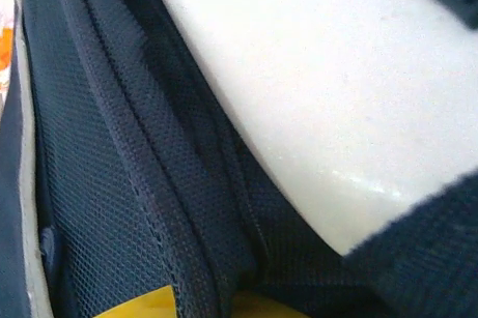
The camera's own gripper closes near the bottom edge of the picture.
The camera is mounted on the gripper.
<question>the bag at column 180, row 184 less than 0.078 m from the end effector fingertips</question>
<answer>Yes.</answer>
